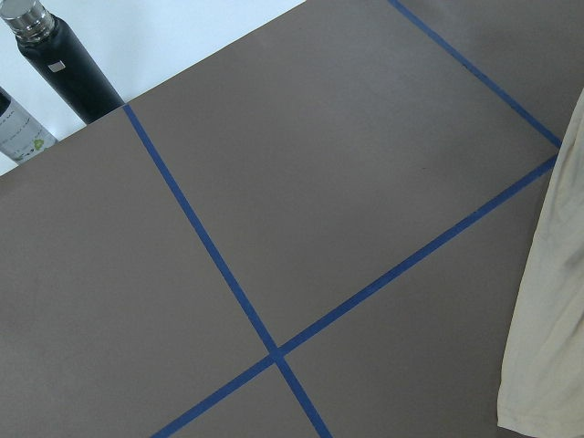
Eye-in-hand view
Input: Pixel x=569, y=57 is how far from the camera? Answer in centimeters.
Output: roughly 54.1 cm
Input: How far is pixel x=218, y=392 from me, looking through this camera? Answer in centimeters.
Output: roughly 43.0 cm
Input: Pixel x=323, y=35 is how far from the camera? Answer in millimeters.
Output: roughly 603 mm
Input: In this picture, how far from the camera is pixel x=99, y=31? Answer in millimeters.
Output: roughly 761 mm
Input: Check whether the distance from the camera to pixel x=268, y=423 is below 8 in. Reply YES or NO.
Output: NO
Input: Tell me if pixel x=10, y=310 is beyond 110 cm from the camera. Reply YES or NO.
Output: NO
